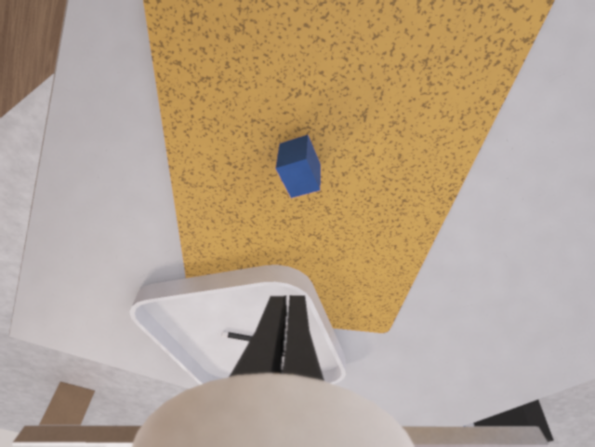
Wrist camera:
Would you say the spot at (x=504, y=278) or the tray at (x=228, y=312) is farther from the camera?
The tray at (x=228, y=312).
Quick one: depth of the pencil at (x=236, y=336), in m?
0.626 metres.
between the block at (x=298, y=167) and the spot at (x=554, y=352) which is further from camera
The spot at (x=554, y=352).
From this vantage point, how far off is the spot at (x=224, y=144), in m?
0.391 metres.
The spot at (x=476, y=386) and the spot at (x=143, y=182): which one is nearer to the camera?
The spot at (x=143, y=182).
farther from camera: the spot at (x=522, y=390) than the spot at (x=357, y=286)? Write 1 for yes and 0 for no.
1
